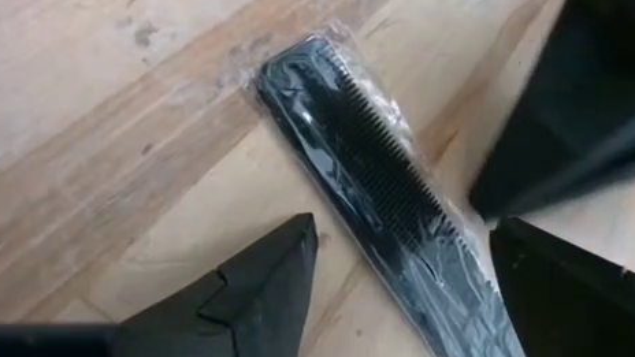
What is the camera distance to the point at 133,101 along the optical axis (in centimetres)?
8.9

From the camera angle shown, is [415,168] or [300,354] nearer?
[300,354]

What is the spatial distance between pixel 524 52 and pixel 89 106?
0.456 ft

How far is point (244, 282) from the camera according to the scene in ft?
0.239

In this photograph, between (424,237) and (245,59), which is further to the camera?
(424,237)

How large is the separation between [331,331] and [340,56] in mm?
68

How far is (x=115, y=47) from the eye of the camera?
88 mm

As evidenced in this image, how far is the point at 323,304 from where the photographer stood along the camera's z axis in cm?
10.6

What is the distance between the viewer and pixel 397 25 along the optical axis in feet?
0.406

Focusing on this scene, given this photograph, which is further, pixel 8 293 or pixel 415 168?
pixel 415 168

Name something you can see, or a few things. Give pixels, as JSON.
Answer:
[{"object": "clear wrapper", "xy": [382, 204]}]

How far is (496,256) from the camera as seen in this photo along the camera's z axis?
0.101 meters

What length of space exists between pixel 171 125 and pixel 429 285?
78 mm

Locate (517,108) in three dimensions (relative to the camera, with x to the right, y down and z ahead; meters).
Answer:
(0.060, -0.021, 0.128)

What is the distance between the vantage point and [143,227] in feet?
0.290

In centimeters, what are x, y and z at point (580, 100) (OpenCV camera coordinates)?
(7.4, -2.2, 11.8)

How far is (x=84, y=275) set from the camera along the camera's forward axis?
3.28 inches

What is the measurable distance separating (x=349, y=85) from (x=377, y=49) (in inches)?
0.58
